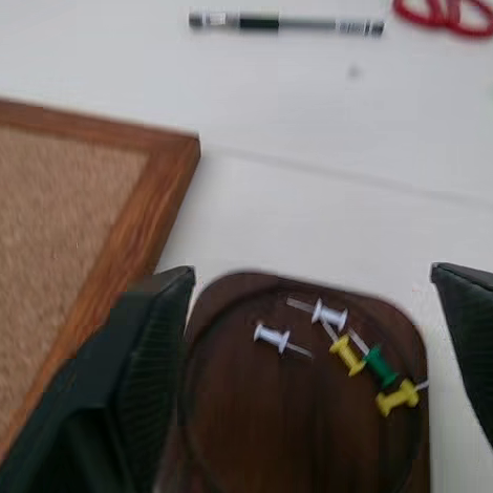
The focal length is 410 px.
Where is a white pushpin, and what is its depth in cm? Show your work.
Position in the image: (323, 314)
Edge pixels: (287, 300), (345, 321)
Apparent size = sqrt((345 - 287)**2 + (321 - 300)**2) = 62 px
Actual size ~ 2.4 cm
Distance from the camera = focal length * actual size / apparent size = 410 * 2.4 / 62 = 15.9 cm
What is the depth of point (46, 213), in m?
0.171
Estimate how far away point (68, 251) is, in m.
0.162
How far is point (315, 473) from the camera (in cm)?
13.0
